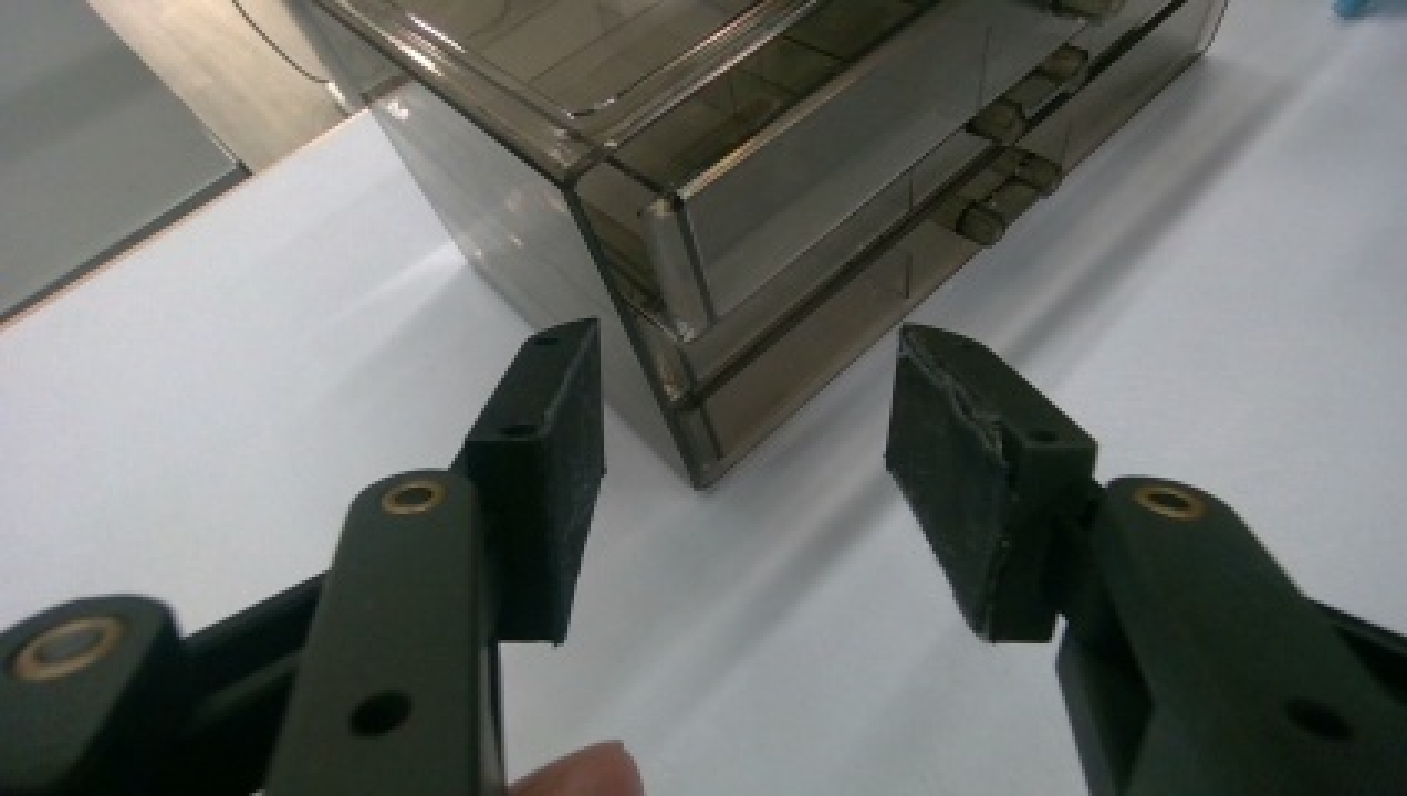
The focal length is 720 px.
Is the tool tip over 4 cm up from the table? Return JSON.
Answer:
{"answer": true}
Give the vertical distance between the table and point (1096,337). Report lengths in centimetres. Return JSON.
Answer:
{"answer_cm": 0.0}
